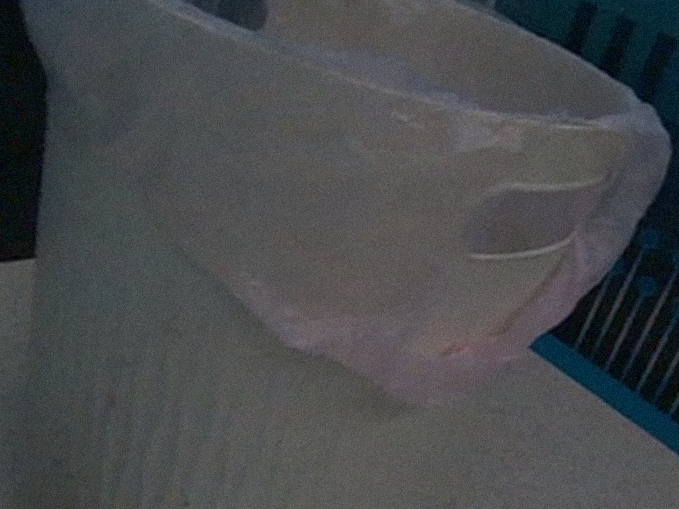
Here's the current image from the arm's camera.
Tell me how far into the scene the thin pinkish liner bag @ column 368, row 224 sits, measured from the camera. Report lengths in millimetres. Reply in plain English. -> Estimated at 285 mm.
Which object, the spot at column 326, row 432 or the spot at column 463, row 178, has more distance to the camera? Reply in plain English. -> The spot at column 326, row 432, by depth.
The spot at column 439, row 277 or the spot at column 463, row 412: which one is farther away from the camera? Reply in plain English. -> The spot at column 463, row 412 is deeper.
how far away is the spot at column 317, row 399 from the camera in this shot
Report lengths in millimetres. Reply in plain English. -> 321 mm, roughly.
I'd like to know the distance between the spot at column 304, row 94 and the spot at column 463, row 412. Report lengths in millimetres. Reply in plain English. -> Somewhere around 163 mm.
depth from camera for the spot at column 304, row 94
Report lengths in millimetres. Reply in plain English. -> Depth: 266 mm.
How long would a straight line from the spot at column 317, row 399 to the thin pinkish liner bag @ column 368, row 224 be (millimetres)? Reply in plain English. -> It comes to 75 mm.
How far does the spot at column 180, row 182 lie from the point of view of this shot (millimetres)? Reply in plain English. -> Close to 293 mm.
